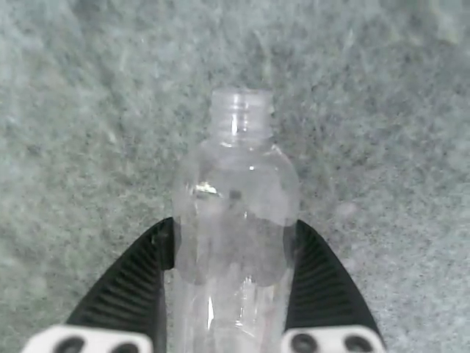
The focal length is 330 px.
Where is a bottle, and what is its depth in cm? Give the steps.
Pixel: (236, 190)
Edges: (175, 220), (296, 220)
Apparent size = 296 - 175 = 121 px
Real size: about 4.6 cm
Depth = focal length * real size / apparent size = 330 * 4.6 / 121 = 12.5 cm
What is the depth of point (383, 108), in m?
0.120
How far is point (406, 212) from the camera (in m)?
0.136
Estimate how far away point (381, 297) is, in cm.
15.1
